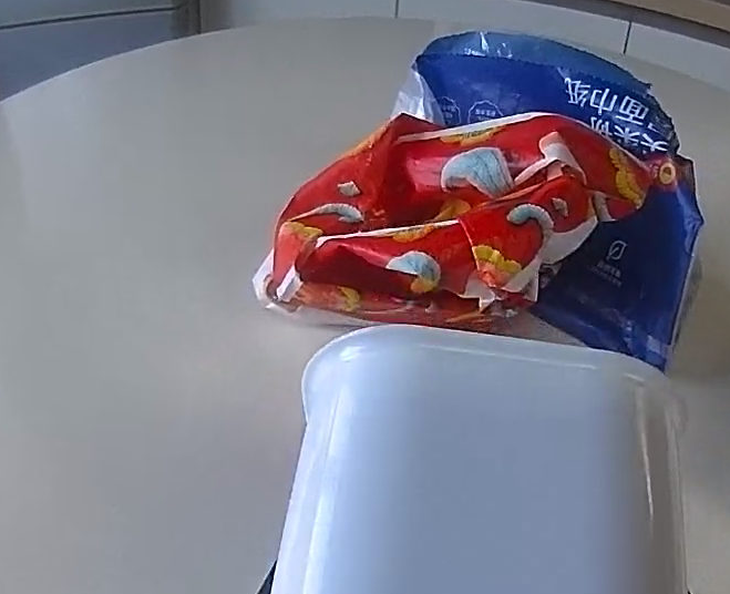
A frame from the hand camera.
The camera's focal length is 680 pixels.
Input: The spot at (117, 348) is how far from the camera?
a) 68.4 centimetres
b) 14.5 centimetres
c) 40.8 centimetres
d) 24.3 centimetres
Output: d) 24.3 centimetres
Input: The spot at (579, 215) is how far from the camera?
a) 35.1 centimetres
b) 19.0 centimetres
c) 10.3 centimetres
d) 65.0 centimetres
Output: b) 19.0 centimetres
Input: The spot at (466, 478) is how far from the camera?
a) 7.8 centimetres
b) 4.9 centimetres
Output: a) 7.8 centimetres
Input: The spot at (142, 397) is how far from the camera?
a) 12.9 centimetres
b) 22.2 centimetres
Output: b) 22.2 centimetres
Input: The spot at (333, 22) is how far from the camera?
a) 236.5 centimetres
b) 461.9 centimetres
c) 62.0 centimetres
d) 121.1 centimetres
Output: c) 62.0 centimetres
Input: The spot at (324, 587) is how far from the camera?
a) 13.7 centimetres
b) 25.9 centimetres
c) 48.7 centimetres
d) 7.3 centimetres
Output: d) 7.3 centimetres
